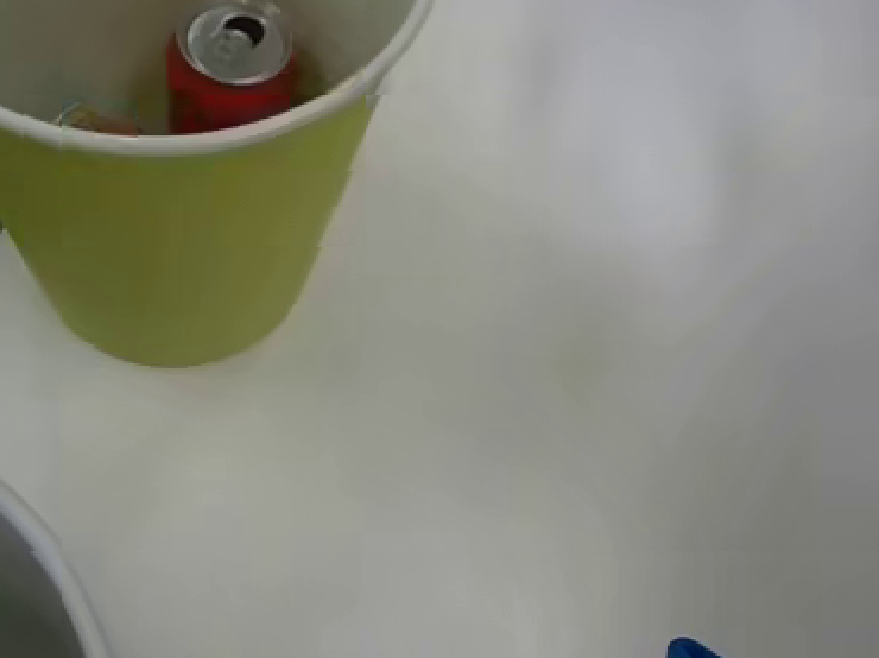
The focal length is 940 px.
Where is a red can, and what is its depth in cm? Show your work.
Pixel: (226, 58)
Edges: (166, 65), (292, 57)
Size in the image = √((292 − 166)² + (65 − 57)²) = 126 px
Physical size ≈ 5.7 cm
Distance from the camera = focal length × physical size / size in the image = 940 × 5.7 / 126 = 42.5 cm
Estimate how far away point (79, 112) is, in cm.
49.7
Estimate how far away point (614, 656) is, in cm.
48.7
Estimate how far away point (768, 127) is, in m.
0.63
